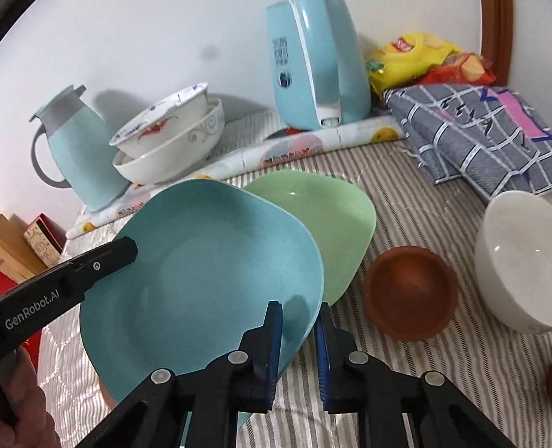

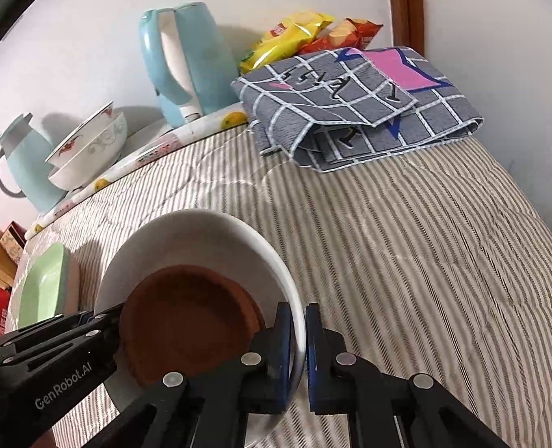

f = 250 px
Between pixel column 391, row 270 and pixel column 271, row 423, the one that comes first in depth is pixel column 271, row 423.
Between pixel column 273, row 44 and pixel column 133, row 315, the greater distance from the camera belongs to pixel column 273, row 44.
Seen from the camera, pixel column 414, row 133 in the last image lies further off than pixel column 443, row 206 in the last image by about fifty millimetres.
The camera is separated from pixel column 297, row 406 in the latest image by one hundred twenty-three millimetres.
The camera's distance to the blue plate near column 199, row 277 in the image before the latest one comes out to one hundred sixty millimetres.
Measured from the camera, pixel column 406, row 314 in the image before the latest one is one hundred fifty-five millimetres away.
